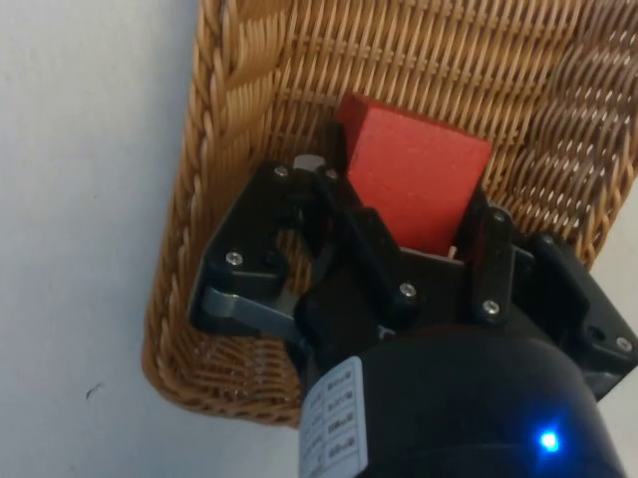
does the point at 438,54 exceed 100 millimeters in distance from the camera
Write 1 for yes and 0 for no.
1
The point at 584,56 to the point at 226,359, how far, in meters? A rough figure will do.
Approximately 0.22 meters.
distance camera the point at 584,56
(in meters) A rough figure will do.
Roughly 0.28 meters from the viewpoint.
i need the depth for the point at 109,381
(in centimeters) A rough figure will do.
Depth: 37 centimeters.
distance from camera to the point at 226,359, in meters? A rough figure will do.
The camera is 0.31 meters from the point at 226,359.
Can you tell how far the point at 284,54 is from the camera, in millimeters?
I'd say 271 millimeters.
